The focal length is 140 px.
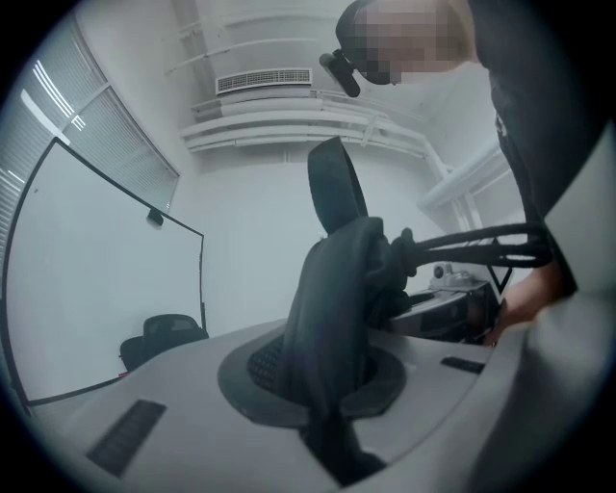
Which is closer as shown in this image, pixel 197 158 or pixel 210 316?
pixel 210 316

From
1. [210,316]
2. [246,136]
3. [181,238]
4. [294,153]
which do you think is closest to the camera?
[181,238]

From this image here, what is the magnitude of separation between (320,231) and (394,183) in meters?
1.248

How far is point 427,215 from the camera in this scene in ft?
5.188

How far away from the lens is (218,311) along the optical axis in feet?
3.616

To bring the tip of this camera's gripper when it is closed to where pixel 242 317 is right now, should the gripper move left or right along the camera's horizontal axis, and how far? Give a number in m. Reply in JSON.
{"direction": "left", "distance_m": 0.571}

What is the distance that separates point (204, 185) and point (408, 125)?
110.43 inches

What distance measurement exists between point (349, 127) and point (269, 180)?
1.108 meters

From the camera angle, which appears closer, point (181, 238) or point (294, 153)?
point (181, 238)

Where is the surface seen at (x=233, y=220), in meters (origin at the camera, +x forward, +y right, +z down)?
(1.350, -0.745, -0.271)

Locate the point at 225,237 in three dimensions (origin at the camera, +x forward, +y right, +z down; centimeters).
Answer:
(129.5, -79.3, -9.4)

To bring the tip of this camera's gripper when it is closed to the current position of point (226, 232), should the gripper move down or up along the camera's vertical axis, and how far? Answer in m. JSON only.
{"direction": "up", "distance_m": 0.196}

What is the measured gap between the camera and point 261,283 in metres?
1.207

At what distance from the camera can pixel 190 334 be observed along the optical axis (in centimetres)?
61.4

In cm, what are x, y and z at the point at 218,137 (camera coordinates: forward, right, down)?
(118.9, -94.8, -117.4)

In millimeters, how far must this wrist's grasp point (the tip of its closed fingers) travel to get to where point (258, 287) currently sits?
1207

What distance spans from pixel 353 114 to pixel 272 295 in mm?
1972

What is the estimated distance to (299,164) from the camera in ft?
5.254

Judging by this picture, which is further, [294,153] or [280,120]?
[294,153]

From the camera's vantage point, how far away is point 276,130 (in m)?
1.263

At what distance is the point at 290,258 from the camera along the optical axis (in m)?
1.287

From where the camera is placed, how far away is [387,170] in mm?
1710

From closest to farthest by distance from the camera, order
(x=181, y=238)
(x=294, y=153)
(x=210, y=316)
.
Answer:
(x=181, y=238) < (x=210, y=316) < (x=294, y=153)

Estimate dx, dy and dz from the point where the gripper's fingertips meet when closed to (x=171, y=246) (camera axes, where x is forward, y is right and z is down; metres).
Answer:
(0.651, -0.914, -0.054)

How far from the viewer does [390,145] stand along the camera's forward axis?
1472mm

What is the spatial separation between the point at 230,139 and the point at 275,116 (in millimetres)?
544

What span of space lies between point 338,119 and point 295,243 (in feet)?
4.419
